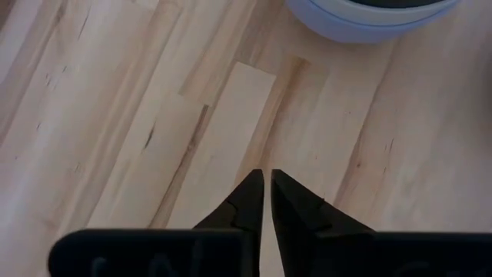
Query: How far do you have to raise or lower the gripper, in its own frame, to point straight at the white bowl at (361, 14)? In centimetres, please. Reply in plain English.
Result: The up/down offset of the white bowl at (361, 14) from the tool axis, in gripper coordinates, is 7.8 cm up.
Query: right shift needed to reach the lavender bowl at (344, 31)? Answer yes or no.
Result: yes
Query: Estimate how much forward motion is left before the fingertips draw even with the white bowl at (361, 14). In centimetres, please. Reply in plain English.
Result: The fingertips would draw level with the white bowl at (361, 14) after a forward move of 8.1 cm.
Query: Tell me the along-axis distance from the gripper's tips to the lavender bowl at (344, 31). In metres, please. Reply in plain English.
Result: To be level with the lavender bowl at (344, 31), the gripper must still advance 0.101 m.
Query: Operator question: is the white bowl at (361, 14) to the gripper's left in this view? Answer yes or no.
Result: no
